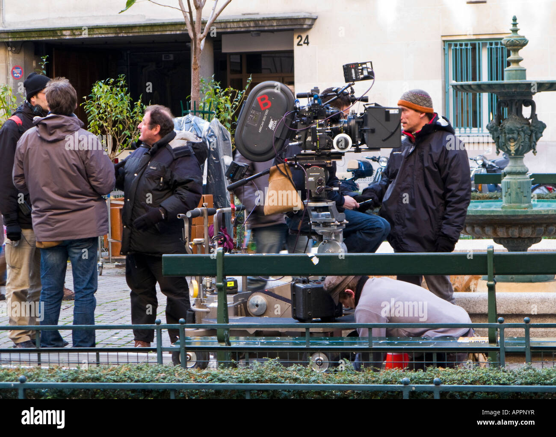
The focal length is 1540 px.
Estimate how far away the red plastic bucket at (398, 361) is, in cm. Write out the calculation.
Endpoints: (385, 361), (408, 361)
Real size ≈ 12.1 cm
Size in the image = 408 - 385 = 23 px
Depth = focal length × real size / size in the image = 1540 × 12.1 / 23 = 810.2 cm
